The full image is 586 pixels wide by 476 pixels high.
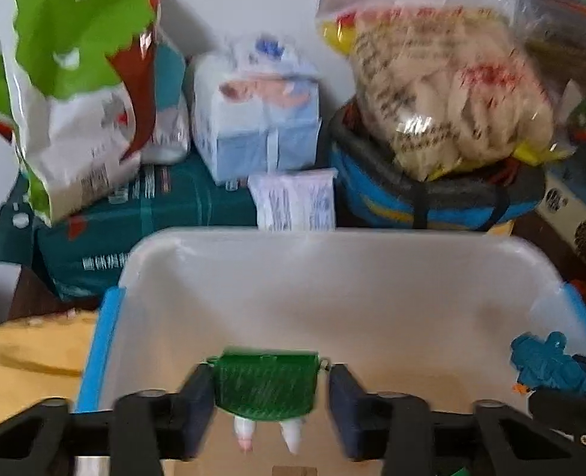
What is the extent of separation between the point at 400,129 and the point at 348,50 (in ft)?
0.512

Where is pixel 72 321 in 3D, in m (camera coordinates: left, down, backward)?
(0.185, 0.068, -0.340)

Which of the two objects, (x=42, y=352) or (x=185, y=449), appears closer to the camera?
(x=185, y=449)

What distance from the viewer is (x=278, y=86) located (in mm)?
384

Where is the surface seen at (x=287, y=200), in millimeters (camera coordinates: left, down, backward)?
(5, -33, -391)

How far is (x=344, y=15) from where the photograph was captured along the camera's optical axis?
494 millimetres

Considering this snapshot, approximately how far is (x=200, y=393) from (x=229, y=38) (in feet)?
1.555

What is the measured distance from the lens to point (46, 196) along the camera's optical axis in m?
0.325

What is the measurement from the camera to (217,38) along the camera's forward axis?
19.23 inches

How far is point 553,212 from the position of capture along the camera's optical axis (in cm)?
58.6

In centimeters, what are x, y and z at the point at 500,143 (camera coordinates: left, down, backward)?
(-21.7, -10.1, -42.7)

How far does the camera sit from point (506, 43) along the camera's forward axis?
0.432 m

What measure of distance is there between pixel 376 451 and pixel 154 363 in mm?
189

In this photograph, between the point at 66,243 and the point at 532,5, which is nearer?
the point at 66,243

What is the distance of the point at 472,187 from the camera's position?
0.417 meters

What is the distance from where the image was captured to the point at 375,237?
0.919ft

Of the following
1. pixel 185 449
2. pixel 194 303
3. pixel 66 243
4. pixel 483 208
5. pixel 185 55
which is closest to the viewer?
pixel 185 449

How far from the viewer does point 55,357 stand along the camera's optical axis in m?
0.322

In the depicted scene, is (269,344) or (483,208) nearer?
(269,344)

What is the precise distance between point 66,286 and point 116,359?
0.251 metres

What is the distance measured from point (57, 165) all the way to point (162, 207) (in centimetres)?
10.3

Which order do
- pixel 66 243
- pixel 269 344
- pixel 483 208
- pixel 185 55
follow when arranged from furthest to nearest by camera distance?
pixel 185 55 > pixel 483 208 > pixel 66 243 > pixel 269 344

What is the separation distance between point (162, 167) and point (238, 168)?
8.6 cm
